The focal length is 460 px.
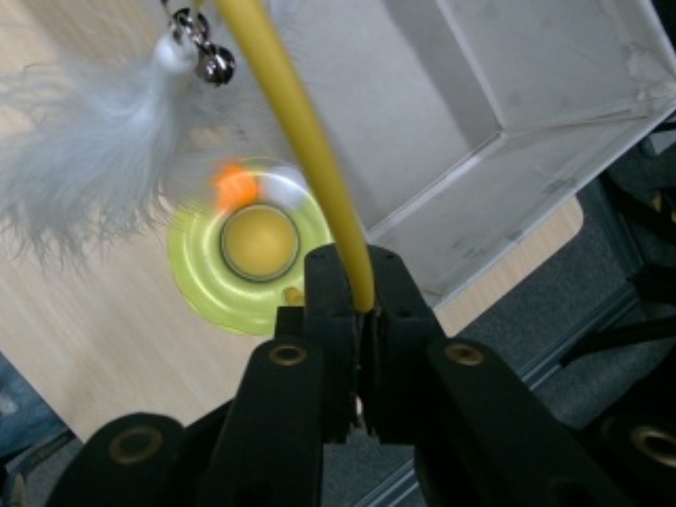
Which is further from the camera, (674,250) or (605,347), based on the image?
(674,250)

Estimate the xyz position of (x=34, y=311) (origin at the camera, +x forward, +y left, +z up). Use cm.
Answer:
(39.7, 27.7, -5.3)

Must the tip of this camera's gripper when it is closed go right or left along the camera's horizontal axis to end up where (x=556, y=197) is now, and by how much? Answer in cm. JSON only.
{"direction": "right", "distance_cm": 15.4}

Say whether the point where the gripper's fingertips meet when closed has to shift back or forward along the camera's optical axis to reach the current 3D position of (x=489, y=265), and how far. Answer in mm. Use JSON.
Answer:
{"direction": "forward", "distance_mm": 203}

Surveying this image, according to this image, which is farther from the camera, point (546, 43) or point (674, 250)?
point (674, 250)

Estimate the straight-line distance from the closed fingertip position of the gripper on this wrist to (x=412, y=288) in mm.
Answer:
24

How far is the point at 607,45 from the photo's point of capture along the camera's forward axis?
387 millimetres

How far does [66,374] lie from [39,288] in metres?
0.085

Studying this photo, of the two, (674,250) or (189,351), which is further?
(674,250)

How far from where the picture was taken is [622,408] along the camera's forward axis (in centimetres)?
131.9

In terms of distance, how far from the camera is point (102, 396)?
0.422 meters

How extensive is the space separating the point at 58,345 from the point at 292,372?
0.426 m

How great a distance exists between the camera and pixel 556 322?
137.5 centimetres

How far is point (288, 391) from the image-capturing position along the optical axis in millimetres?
65

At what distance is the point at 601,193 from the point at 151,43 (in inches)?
53.02

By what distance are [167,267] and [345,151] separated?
0.701 feet

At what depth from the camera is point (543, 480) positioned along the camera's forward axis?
5.0cm

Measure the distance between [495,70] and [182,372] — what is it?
1.483ft

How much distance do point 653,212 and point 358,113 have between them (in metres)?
1.187

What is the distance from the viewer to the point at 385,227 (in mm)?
494

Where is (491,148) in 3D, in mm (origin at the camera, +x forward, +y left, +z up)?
(524, -170, 117)

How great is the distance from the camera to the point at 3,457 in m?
0.495

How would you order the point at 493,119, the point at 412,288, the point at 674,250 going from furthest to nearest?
the point at 674,250 → the point at 493,119 → the point at 412,288

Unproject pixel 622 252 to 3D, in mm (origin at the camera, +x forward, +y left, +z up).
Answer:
(1417, -841, 3)

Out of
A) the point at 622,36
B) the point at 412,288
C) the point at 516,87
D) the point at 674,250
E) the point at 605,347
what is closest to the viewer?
the point at 412,288

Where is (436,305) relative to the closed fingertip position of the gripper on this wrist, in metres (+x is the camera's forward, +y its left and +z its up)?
(0.194, -0.063, -0.026)

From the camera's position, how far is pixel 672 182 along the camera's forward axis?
4.819 feet
